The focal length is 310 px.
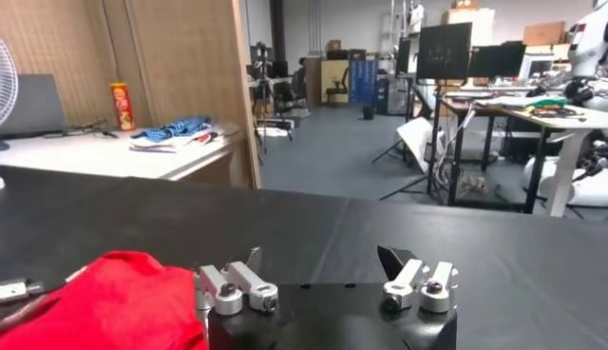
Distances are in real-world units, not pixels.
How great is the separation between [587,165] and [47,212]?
86.32 inches

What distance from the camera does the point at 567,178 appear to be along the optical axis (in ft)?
4.564

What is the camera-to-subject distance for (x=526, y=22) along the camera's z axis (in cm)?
576.8

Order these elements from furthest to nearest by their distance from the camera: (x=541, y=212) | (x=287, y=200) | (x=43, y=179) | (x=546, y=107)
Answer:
(x=541, y=212)
(x=546, y=107)
(x=43, y=179)
(x=287, y=200)

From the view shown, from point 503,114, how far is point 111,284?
6.635ft

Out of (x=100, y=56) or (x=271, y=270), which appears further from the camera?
(x=100, y=56)

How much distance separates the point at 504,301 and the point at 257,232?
0.354m

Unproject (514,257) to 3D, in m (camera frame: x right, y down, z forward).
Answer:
(0.288, 0.107, 0.428)

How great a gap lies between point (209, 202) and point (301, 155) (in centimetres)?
317.5

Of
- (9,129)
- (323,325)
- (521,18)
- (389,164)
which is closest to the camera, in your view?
(323,325)

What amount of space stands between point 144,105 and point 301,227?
1.384 meters

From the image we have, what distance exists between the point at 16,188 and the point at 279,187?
2.186 meters

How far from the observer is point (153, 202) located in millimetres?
646

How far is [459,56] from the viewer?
187.2 cm

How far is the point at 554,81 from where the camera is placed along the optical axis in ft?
8.005

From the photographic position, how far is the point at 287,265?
43.2cm

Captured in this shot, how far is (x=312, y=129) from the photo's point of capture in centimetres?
514.5

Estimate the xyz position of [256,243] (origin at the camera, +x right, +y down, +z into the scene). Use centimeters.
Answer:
(-7.8, 10.0, 48.6)

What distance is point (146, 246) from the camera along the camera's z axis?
1.603 feet

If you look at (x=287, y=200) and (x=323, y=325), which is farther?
(x=287, y=200)

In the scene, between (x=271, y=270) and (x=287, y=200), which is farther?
(x=287, y=200)

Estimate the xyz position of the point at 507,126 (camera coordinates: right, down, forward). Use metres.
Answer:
(2.242, -0.585, 3.441)

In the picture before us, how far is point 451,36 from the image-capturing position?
6.154 feet
